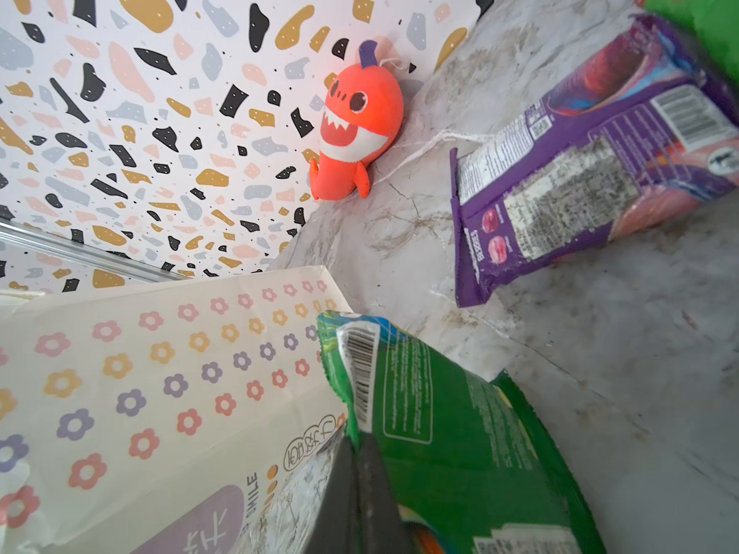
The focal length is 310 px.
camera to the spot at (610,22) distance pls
Roughly 9.0 inches
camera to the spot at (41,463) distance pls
Roughly 5.6 inches
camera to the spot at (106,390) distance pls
Roughly 6.7 inches
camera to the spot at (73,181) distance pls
Roughly 22.3 inches
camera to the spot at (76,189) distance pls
Roughly 23.0 inches
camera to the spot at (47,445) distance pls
Roughly 5.8 inches
